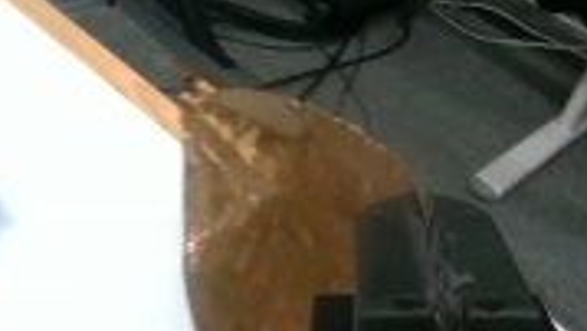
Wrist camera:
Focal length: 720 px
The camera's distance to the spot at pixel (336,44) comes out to 178 cm.
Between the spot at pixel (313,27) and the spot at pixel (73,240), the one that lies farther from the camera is the spot at pixel (313,27).
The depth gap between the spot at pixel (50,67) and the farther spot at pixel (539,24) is 155 cm.
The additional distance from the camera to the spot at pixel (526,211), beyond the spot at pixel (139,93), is 96 cm.
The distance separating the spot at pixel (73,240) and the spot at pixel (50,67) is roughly 15 cm.
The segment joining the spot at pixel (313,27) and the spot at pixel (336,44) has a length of 7 cm.
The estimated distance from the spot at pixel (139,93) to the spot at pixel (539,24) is 177 cm.
